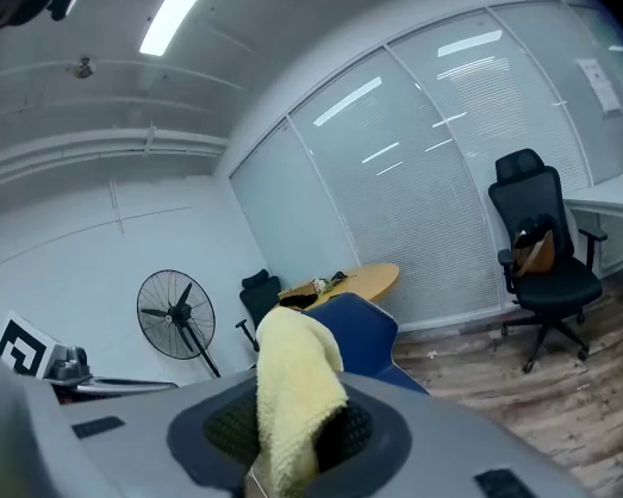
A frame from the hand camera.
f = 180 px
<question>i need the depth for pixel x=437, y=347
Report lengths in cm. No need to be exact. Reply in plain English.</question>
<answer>Around 108 centimeters.</answer>
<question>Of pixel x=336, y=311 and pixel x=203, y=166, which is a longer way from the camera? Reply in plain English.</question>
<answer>I think pixel x=203, y=166.</answer>
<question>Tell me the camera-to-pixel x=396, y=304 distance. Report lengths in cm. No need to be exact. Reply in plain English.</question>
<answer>It's about 147 centimeters away.</answer>
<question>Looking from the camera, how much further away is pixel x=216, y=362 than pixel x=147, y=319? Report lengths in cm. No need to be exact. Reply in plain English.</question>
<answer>Estimated 36 centimeters.</answer>
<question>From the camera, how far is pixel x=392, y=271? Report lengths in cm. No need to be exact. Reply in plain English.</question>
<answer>104 centimeters or so.</answer>
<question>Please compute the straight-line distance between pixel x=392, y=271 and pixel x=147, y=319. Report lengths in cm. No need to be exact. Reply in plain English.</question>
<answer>Looks like 192 centimeters.</answer>
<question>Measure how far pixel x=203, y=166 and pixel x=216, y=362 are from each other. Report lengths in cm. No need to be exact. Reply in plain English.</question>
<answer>They're about 249 centimeters apart.</answer>
